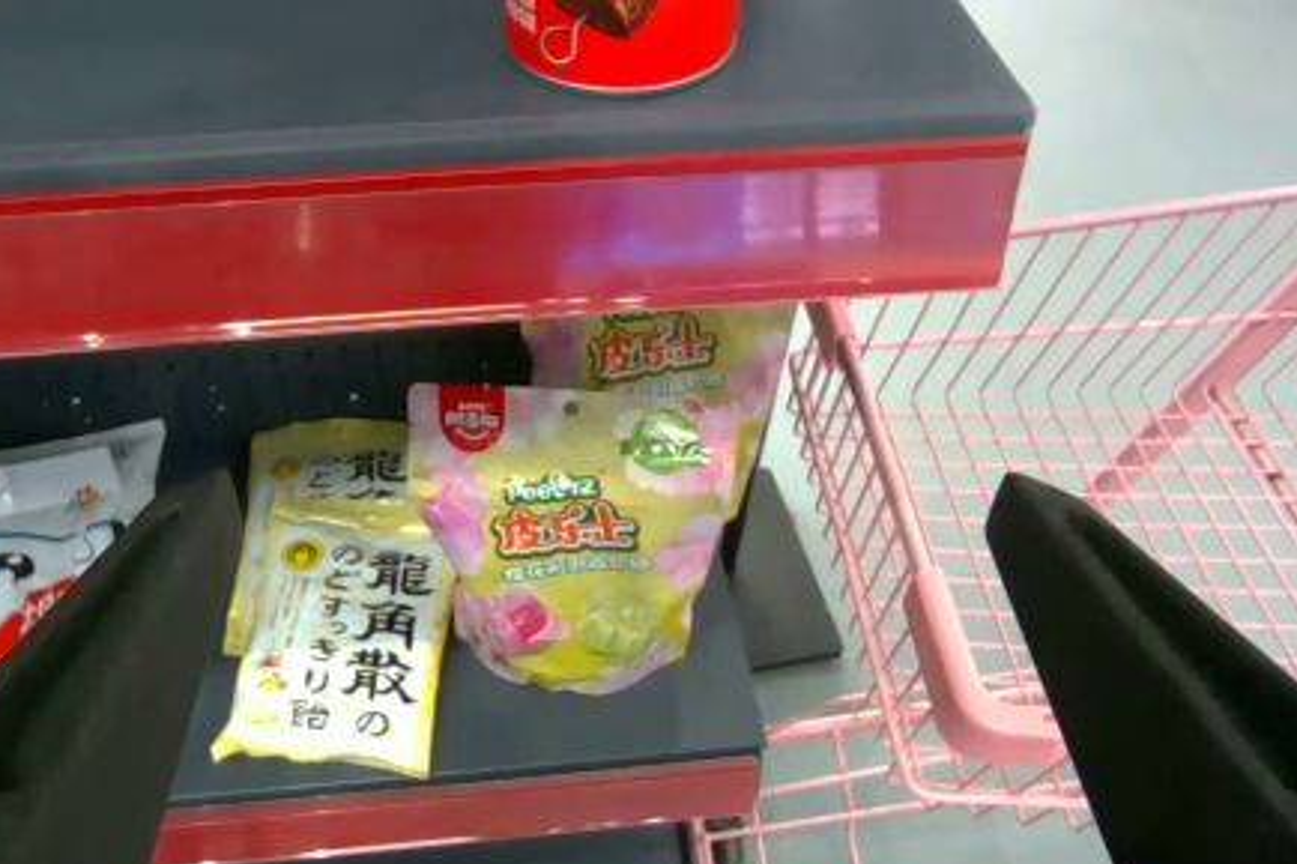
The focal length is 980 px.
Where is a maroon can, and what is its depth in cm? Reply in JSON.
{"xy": [614, 46], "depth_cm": 25.4}
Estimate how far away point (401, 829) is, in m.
0.616
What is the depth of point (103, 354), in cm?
68.1
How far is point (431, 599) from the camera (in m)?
0.655
